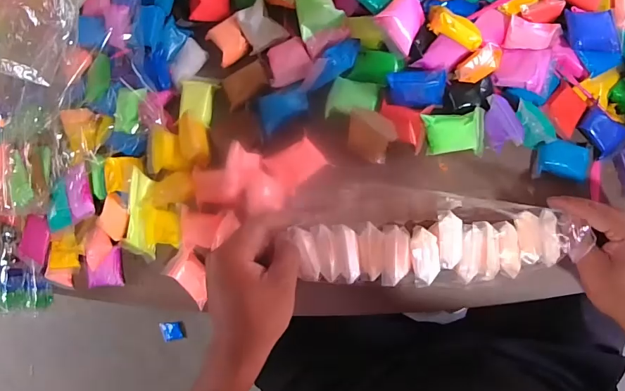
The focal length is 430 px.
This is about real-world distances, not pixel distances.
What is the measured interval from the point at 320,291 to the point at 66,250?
342 mm

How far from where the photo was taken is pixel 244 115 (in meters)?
0.470

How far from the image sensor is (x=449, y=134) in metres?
0.411

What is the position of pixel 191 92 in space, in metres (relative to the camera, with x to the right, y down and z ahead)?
(-0.144, -0.116, 0.484)

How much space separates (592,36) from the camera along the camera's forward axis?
0.361m

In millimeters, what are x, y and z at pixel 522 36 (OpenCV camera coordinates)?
(217, -166, 392)

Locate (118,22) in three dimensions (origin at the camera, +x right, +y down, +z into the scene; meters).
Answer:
(-0.252, -0.202, 0.472)

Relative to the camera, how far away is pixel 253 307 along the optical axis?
1.140 feet

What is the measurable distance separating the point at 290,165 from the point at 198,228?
0.127m

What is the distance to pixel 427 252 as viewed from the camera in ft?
1.237

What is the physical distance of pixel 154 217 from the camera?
459mm

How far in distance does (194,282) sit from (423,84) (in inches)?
12.77

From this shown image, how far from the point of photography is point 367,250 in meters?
0.398

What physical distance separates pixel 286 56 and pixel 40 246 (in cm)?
40.9

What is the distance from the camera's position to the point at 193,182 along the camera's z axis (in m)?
0.470

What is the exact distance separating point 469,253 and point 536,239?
6.5cm

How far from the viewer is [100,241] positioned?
0.495 m
